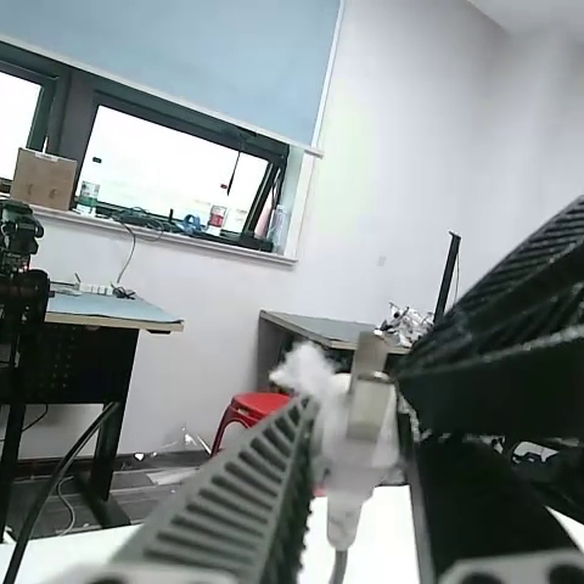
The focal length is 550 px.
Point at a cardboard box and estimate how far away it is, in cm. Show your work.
Pixel: (43, 178)
Opposite edges: (39, 204), (49, 154)
Span in the image = √((49 - 39)² + (204 - 154)²) = 51 px
Real span ≈ 16.3 cm
Distance = focal length · real span / span in the image = 550 · 16.3 / 51 = 175.8 cm
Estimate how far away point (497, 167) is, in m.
2.889
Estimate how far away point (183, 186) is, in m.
2.153
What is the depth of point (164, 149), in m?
2.105
